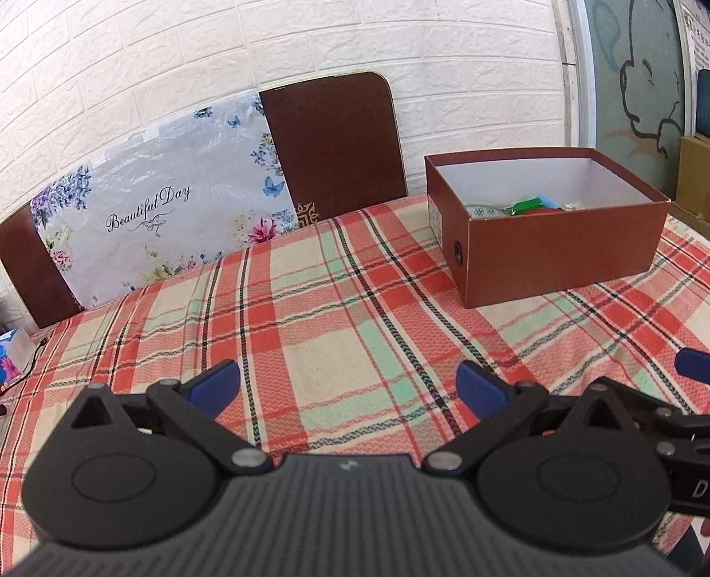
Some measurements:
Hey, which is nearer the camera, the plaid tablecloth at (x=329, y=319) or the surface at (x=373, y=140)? the plaid tablecloth at (x=329, y=319)
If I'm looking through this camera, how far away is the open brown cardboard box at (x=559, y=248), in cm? approximately 26.3 cm
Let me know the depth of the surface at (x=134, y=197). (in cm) approximately 43.4 cm
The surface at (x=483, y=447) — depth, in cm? approximately 6.2 cm
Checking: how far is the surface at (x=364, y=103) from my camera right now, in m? approximately 0.465 m
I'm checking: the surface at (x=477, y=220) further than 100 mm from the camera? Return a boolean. true
